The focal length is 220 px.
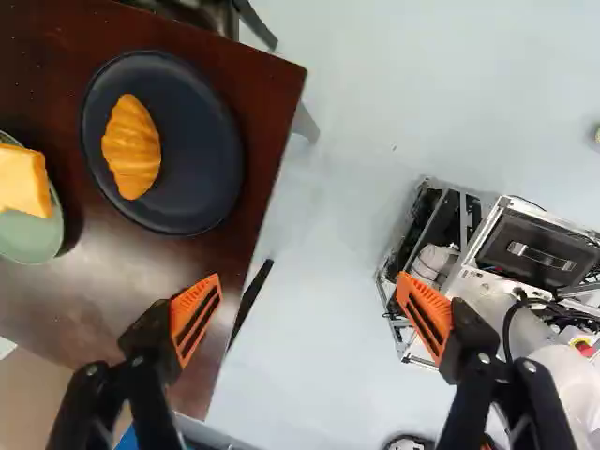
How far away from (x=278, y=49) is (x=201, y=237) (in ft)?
2.95

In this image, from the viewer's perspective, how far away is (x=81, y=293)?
0.46 metres

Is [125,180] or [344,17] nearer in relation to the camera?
[125,180]

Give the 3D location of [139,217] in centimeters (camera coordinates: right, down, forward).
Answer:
(-28.0, -2.7, 36.7)

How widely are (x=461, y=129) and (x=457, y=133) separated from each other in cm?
2.0

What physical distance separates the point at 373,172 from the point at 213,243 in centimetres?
82.9

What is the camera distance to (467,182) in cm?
100.1

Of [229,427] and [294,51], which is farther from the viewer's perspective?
[229,427]

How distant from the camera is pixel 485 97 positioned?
2.936 feet

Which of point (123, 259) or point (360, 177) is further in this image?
point (360, 177)

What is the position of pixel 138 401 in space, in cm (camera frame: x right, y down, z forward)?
(-6.9, 6.8, 8.8)

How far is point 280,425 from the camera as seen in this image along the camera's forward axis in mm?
1634

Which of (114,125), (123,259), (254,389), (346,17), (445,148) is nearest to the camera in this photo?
(114,125)

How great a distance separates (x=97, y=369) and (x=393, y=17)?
1214 millimetres

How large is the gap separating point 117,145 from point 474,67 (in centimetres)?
120.0

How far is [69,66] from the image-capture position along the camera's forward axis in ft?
1.01

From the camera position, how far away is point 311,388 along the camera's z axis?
1.48 m

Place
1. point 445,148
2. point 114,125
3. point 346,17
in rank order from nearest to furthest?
point 114,125 → point 346,17 → point 445,148

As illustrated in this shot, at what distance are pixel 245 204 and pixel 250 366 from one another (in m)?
1.46

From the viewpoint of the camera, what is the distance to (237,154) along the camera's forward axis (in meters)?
0.32

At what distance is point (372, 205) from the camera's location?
3.481 feet

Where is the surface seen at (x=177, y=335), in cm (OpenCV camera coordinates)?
(-7.3, 5.6, 12.3)

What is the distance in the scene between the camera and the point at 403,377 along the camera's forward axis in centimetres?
138.8
